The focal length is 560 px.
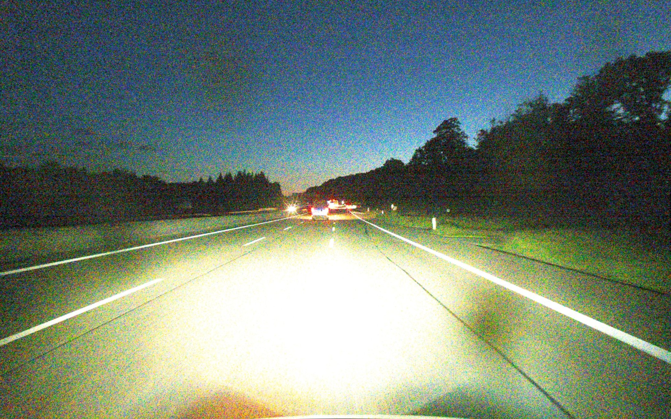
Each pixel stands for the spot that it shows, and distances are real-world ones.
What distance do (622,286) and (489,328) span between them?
599cm

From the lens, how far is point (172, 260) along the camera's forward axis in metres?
16.8

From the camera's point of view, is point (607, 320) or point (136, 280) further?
point (136, 280)

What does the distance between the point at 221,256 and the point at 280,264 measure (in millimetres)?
3478

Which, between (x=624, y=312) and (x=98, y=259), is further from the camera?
(x=98, y=259)

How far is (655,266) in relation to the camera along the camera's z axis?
1206 cm

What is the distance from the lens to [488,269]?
15.4 metres

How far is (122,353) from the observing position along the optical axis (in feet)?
19.6

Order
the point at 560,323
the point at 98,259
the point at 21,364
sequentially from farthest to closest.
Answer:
the point at 98,259, the point at 560,323, the point at 21,364

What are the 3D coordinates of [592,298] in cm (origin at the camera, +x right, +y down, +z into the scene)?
(461, 161, 1036)

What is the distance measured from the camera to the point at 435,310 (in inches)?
352

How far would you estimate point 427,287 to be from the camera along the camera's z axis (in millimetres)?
11692

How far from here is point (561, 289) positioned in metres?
11.5

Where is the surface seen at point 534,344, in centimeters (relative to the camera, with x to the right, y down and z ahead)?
(230, 157, 671)

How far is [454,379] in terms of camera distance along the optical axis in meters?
5.27

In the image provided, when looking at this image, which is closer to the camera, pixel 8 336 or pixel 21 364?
pixel 21 364

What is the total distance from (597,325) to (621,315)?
1194mm

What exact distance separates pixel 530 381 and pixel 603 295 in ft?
20.4

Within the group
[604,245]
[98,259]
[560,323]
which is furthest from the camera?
[604,245]

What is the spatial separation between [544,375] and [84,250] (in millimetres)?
18794

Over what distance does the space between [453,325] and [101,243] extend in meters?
18.5

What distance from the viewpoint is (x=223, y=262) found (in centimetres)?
1631

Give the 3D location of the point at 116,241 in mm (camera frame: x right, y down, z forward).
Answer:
(-9621, 1450, 24226)
